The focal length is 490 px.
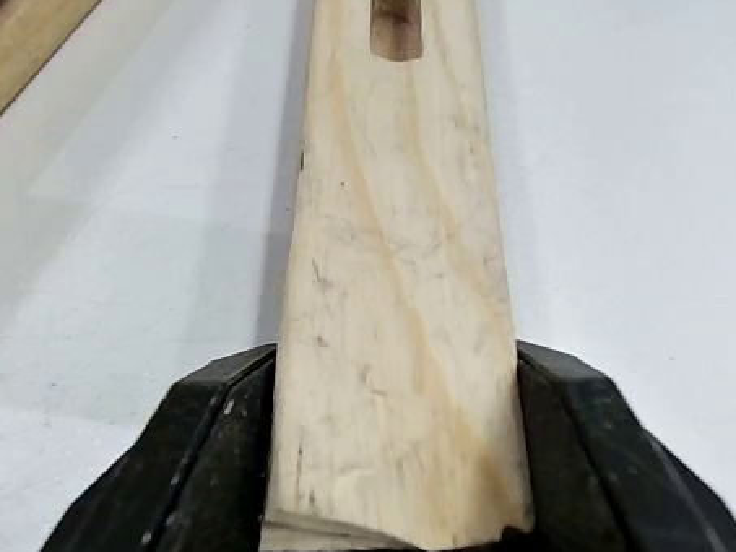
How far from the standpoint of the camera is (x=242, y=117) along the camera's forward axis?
14.9 cm

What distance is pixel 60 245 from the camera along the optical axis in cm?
12.5

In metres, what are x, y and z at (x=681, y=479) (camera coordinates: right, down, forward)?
(0.036, 0.024, 0.053)

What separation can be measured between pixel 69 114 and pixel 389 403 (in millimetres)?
130

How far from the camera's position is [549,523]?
0.064m

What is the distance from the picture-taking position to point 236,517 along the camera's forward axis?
66 millimetres

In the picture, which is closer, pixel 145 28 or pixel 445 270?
pixel 445 270

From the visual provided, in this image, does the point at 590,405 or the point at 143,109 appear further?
the point at 143,109

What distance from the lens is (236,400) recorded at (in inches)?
2.72

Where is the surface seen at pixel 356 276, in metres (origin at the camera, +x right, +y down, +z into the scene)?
(-0.002, 0.000, 0.089)

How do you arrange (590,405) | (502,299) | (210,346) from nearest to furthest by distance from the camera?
(590,405)
(502,299)
(210,346)

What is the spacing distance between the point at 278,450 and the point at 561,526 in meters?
0.041

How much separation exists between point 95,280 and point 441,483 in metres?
0.094

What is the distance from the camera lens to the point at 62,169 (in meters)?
0.138

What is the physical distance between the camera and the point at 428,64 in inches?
4.61

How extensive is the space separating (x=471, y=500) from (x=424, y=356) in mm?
24

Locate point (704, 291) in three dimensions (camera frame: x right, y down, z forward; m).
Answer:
(0.087, 0.004, 0.122)

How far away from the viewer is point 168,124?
0.482ft

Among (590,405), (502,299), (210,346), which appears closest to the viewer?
(590,405)

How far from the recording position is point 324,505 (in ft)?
0.225

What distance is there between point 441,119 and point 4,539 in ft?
0.386

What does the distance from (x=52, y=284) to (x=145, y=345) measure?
28 mm
